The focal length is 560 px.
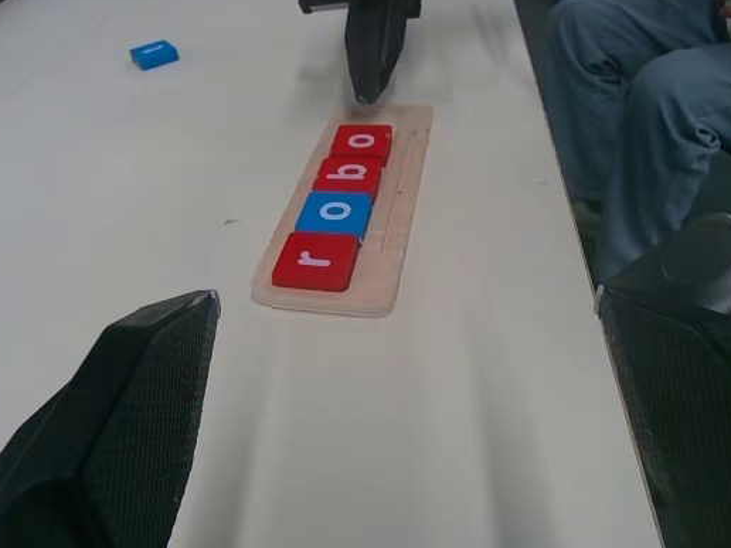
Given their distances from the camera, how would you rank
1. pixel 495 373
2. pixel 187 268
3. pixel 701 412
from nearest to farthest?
1. pixel 701 412
2. pixel 495 373
3. pixel 187 268

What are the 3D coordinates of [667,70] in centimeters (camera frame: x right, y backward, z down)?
(49.0, -89.5, -33.1)

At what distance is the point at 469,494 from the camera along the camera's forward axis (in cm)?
17.2

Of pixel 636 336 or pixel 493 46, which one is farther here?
pixel 493 46

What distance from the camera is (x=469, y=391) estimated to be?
0.20 m

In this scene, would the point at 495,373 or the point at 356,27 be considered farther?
the point at 356,27

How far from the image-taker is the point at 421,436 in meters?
0.19

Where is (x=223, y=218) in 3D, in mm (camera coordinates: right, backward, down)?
(-71, -280, -28)

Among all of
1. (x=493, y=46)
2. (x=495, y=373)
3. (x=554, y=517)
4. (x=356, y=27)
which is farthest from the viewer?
(x=493, y=46)

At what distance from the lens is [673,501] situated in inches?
3.16

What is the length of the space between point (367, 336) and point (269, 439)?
54 mm

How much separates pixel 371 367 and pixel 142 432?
0.14 m

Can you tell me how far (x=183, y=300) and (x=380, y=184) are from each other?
0.666 ft

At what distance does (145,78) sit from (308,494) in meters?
0.35

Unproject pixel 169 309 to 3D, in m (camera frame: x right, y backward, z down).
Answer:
(-0.030, -0.088, 0.006)

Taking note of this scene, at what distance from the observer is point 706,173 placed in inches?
35.89

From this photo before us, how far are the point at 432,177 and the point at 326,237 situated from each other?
76 millimetres

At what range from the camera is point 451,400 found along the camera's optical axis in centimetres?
19.5

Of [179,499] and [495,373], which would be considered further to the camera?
[495,373]

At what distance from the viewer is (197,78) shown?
0.40 meters

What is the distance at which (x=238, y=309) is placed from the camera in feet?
0.77

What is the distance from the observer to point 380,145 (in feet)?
1.00

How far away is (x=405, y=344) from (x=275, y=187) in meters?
0.13
